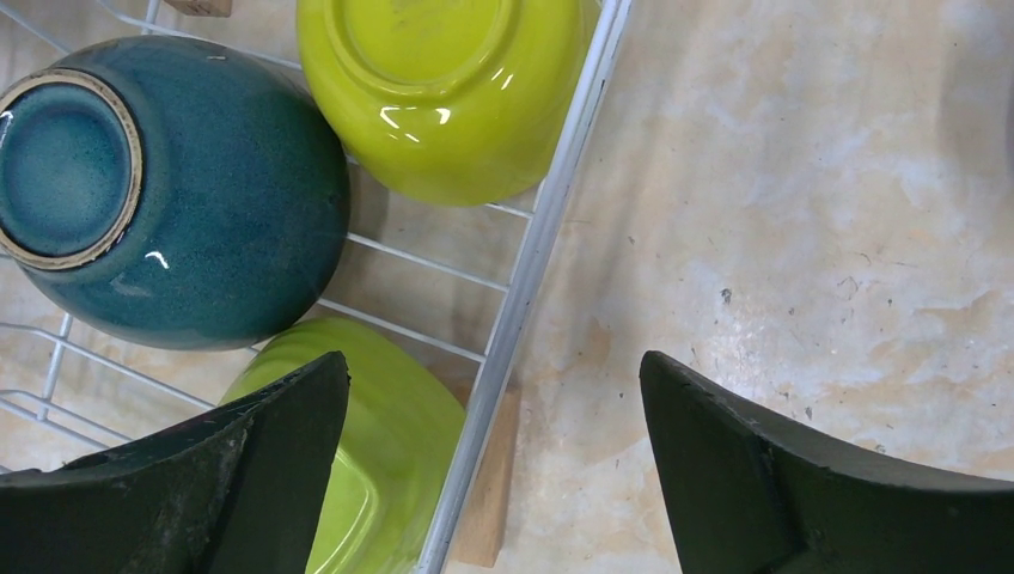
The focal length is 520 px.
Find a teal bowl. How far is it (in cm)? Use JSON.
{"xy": [173, 170], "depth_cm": 15.5}
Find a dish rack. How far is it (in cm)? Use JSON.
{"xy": [543, 218], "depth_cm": 20.4}
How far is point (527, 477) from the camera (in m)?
0.226
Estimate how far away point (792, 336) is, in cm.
20.6
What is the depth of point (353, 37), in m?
0.157
